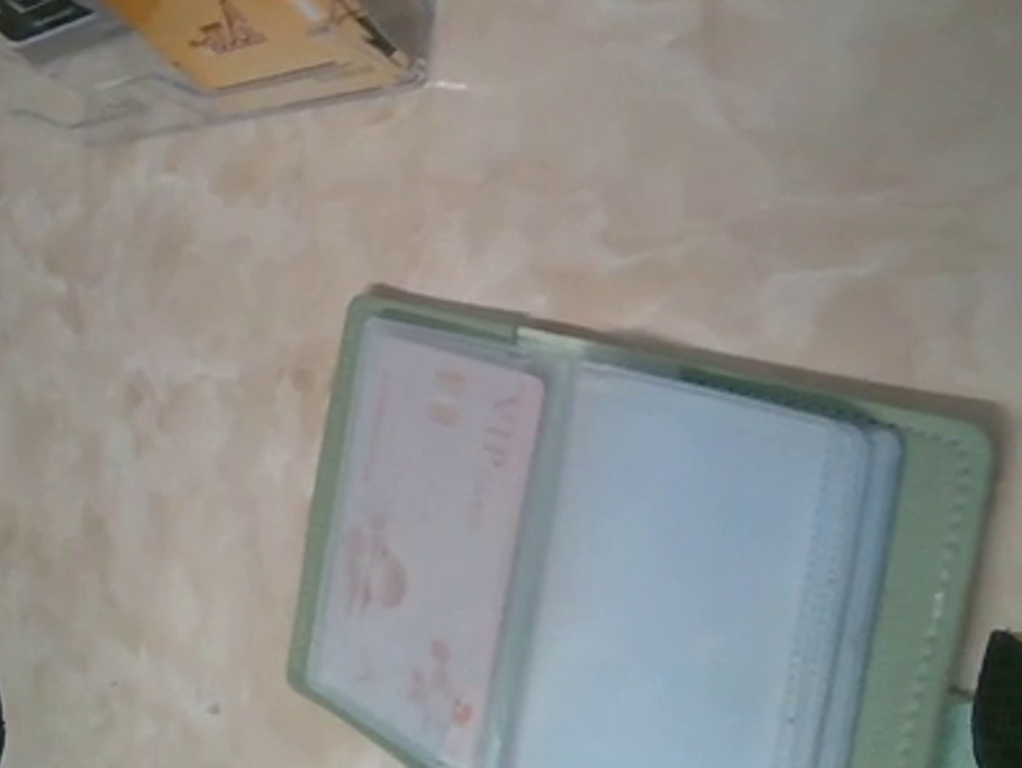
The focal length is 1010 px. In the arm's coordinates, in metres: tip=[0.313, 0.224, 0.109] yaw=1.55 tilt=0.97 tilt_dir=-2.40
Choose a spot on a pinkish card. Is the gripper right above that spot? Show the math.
Pinkish card: at (419, 563)
Spot straight below the gripper: (908, 604)
Offset right in the picture ≈ -0.110 m
Offset up in the picture ≈ 0.003 m
Picture right, in the arm's axes = (cos(yaw), sin(yaw)) = (cos(1.55), sin(1.55)) = (0.021, 1.000)
Picture up, in the arm's axes = (-sin(yaw), cos(yaw)) = (-1.000, 0.021)
Move = offset right * picture right + offset up * picture up = -0.110 * (0.021, 1.000) + 0.003 * (-1.000, 0.021) = (-0.005, -0.110) m
Goal = tip + move = (0.313, 0.224) + (-0.005, -0.110) = (0.308, 0.114) m
Distance to move = sqrt((-0.005)^2 + (-0.110)^2) = 0.110 m
Lined up (within 0.02 m)? 0.110 >= 0.02, so no
